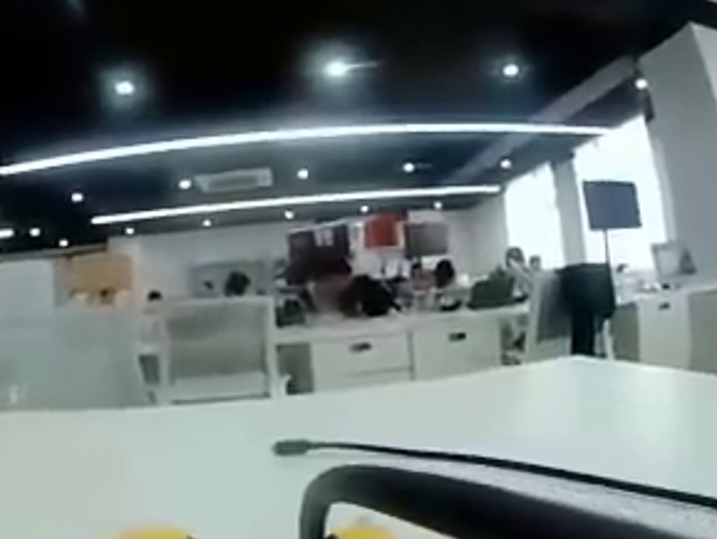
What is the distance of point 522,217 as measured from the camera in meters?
5.490

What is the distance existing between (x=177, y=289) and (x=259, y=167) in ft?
4.532

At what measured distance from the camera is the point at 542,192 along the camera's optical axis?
5.523 meters

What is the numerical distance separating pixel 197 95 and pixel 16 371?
3.846 metres

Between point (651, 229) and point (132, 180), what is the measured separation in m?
5.302

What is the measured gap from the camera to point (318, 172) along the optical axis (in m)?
4.770

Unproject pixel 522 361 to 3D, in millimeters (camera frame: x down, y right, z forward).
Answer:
(368, 683, 2076)

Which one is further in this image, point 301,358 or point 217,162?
point 217,162

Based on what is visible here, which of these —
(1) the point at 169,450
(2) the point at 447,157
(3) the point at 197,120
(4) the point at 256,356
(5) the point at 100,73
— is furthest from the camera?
(2) the point at 447,157

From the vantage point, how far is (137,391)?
0.912 meters

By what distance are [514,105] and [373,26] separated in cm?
210.7

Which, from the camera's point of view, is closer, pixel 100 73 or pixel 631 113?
pixel 100 73

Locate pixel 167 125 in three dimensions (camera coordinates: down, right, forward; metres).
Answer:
(-1.315, -1.679, 4.383)

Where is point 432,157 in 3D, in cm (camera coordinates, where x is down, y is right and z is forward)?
(-107.4, 74.4, 501.9)

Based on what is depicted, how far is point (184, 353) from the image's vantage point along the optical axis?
6.097ft

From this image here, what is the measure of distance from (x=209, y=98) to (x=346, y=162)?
138.0 cm

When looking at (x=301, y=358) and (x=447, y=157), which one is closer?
(x=301, y=358)

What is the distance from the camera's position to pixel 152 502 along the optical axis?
31.9 cm

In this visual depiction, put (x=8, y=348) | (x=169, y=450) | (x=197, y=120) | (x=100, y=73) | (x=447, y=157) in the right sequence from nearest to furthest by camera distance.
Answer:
(x=169, y=450), (x=8, y=348), (x=100, y=73), (x=197, y=120), (x=447, y=157)

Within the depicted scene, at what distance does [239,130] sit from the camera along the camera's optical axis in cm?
459.5

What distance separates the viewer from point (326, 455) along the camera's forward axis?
424 mm

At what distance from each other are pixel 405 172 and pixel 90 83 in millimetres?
2942

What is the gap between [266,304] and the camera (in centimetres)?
189.9
